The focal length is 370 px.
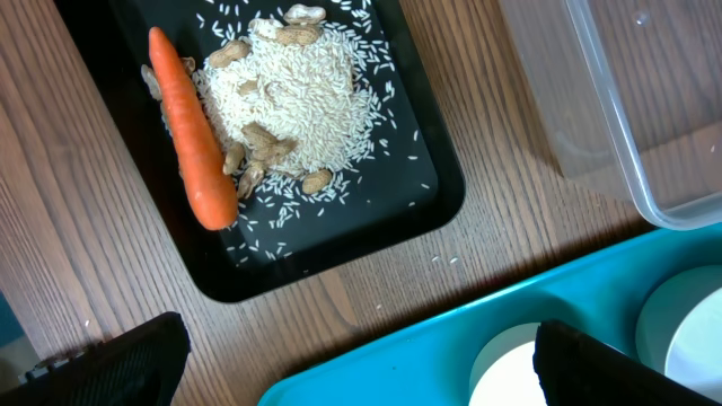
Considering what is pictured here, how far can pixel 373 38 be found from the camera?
245 millimetres

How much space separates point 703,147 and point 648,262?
3.44 inches

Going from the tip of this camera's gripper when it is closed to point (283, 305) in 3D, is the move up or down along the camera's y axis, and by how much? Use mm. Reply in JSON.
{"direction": "down", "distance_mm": 45}

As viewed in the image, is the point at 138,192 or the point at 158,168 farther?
the point at 138,192

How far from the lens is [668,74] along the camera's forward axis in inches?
9.62

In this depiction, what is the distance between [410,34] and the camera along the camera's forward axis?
0.728ft

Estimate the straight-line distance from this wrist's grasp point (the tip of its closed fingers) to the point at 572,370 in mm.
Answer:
50

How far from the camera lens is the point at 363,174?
26.2 cm

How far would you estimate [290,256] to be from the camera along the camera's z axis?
27.4cm

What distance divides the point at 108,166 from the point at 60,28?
10.0 cm

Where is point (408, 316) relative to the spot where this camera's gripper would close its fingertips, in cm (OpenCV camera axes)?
(3.7, 5.3, 18.7)

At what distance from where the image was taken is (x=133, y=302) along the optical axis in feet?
0.955

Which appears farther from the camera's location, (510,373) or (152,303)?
(152,303)

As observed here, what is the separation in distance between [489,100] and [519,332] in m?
0.163

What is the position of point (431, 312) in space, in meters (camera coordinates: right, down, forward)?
(0.053, 0.084, 0.281)

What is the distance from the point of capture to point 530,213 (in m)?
0.265

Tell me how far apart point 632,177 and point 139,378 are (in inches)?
7.66

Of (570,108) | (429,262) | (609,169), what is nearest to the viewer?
(609,169)

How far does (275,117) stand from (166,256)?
0.141 meters

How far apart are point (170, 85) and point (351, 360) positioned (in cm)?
23.3

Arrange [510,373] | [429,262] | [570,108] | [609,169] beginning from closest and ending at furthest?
[609,169], [570,108], [510,373], [429,262]

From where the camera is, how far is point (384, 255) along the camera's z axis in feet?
0.903

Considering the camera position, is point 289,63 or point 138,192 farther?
point 138,192

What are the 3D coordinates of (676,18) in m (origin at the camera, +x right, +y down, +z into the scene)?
(0.206, -0.121, 0.238)

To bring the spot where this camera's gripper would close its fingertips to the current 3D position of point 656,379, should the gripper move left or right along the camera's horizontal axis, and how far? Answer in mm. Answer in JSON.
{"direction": "right", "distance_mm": 52}

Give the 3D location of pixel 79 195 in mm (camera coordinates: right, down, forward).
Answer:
(-216, -7, 278)

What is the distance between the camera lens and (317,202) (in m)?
0.266
